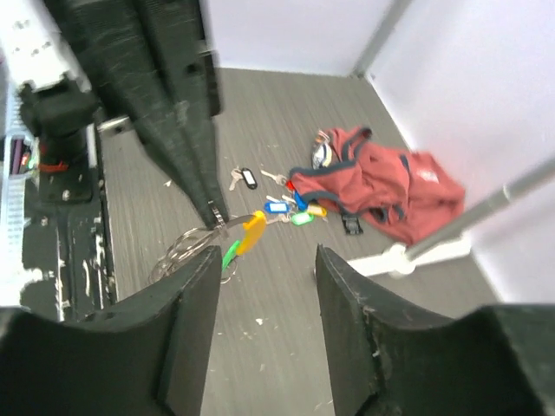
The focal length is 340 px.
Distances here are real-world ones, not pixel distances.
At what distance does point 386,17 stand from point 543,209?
0.602 meters

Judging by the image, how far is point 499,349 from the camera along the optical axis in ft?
0.114

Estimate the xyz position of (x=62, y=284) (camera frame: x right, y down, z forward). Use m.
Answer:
(-0.284, 0.099, 0.457)

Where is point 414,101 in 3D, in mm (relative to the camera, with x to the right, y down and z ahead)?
(362, -282, 867)

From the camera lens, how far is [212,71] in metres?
0.198

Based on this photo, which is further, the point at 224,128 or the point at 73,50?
the point at 224,128

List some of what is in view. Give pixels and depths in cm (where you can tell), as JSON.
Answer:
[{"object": "curved yellow-orange tag", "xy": [252, 231]}, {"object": "keys", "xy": [282, 209], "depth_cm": 63.2}]

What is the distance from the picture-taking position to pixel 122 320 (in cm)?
6.8

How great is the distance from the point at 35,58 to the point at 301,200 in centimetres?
44.9

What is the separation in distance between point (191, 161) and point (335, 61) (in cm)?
91.2

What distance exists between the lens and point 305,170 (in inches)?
26.36

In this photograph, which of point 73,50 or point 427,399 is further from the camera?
point 73,50

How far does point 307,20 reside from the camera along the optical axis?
83.0 centimetres

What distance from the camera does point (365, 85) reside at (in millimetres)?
952

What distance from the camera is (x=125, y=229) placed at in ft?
1.723

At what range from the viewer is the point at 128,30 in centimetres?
14.7

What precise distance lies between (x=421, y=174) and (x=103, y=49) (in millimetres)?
753

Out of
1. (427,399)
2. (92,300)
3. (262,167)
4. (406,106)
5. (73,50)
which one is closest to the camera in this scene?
(427,399)
